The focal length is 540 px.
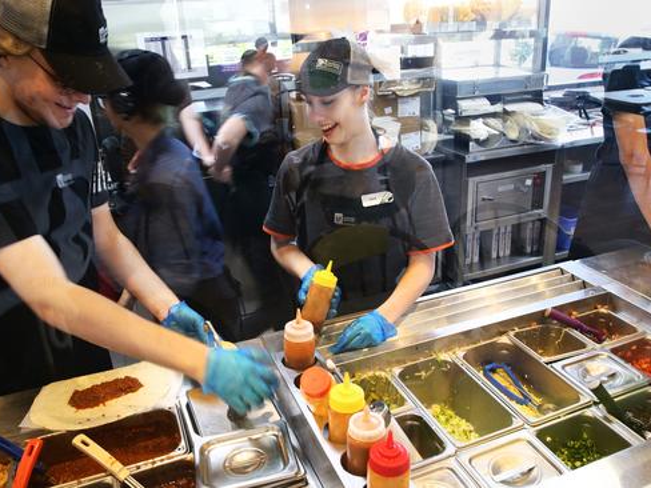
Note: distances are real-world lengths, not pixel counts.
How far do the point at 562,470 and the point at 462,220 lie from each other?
8.44ft

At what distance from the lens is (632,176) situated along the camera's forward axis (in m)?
2.34

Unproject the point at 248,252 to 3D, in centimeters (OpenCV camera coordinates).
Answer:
(-39, 4, 277)

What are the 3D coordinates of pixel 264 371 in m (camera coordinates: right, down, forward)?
(-0.12, 0.26, 1.10)

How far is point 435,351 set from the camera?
1.45 m

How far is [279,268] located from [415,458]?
112 cm

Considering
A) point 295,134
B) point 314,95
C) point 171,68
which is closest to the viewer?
point 314,95

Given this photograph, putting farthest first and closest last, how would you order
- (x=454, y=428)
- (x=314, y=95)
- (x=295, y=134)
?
(x=295, y=134) → (x=314, y=95) → (x=454, y=428)

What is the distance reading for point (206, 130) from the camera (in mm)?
2607

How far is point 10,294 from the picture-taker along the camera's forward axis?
1.02m

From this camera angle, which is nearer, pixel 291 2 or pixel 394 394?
pixel 394 394

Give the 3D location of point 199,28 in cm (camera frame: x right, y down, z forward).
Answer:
(-68, -117, 292)

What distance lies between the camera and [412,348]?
1.43 metres

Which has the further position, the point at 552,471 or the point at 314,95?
the point at 314,95

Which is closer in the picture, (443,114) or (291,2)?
(291,2)

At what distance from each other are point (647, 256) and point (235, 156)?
193cm

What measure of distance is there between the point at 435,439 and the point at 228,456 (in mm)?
443

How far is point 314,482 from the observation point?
1047mm

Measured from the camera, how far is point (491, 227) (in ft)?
11.7

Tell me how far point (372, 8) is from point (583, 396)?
2.38 m

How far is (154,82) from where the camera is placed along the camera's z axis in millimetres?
1877

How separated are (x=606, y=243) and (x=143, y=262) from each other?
1807 millimetres

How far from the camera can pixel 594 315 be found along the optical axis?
159cm
